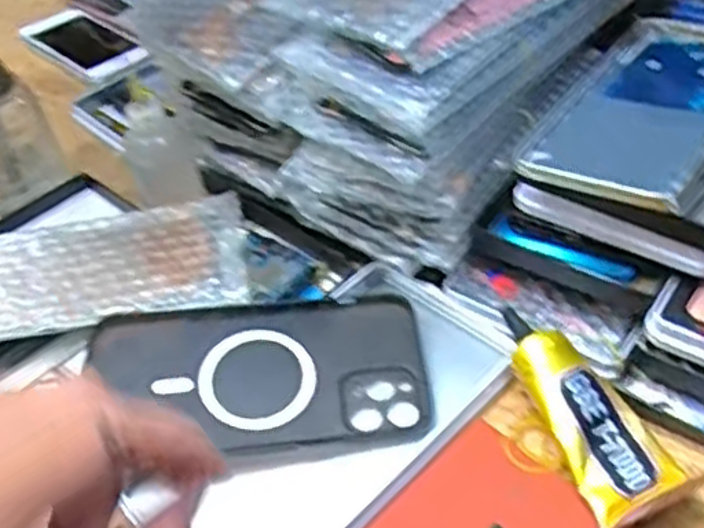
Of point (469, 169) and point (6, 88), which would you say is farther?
point (6, 88)

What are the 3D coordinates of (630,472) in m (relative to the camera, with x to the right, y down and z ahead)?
(0.118, 0.088, 0.354)

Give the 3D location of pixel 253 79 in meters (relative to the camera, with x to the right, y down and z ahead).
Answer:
(-0.050, -0.093, 0.423)

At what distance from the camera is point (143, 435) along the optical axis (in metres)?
0.216

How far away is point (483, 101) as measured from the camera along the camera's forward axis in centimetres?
39.1

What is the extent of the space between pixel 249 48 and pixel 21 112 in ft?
0.561

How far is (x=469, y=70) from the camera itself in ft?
1.225

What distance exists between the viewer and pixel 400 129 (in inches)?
14.54

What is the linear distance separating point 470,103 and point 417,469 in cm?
16.8

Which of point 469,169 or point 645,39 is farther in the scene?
point 645,39

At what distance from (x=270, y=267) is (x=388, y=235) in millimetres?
69

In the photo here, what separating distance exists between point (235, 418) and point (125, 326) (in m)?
0.076

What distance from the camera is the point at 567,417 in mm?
367

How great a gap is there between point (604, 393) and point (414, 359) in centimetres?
9.3

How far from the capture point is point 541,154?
14.95 inches

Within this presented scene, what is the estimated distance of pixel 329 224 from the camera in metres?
0.460

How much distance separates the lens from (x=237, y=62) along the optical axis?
16.59 inches

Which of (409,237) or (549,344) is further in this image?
(409,237)

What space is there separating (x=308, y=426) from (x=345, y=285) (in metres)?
0.086

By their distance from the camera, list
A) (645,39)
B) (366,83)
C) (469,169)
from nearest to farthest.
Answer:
(366,83) < (469,169) < (645,39)

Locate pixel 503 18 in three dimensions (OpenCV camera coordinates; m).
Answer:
(0.069, -0.112, 0.379)

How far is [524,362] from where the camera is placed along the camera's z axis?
1.265 feet

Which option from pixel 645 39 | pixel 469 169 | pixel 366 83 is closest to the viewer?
pixel 366 83
